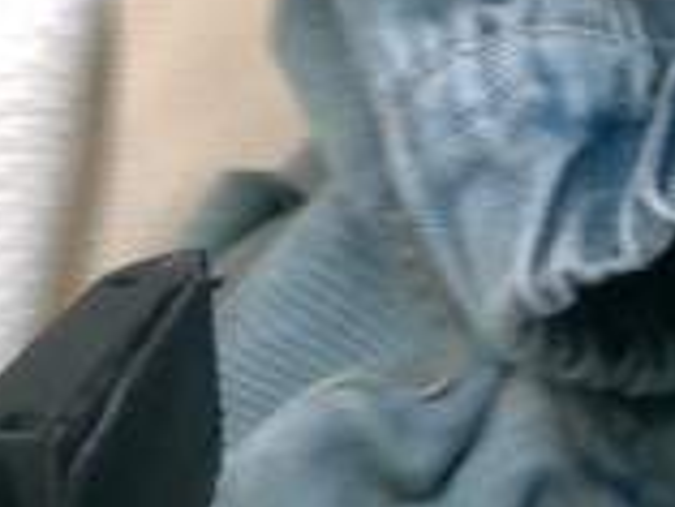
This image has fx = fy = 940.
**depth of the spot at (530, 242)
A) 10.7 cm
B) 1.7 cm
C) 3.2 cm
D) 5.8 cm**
A

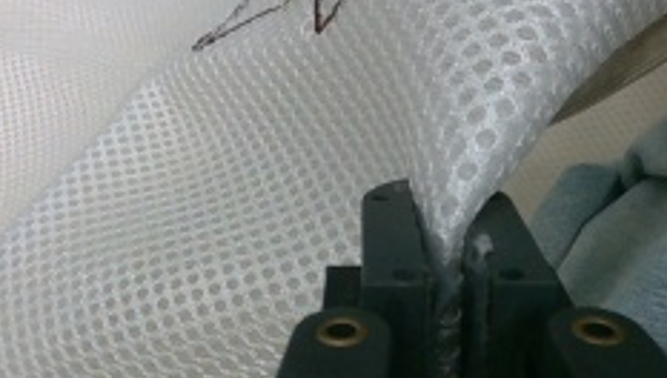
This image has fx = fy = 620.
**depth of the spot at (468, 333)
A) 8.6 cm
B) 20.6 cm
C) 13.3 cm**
A

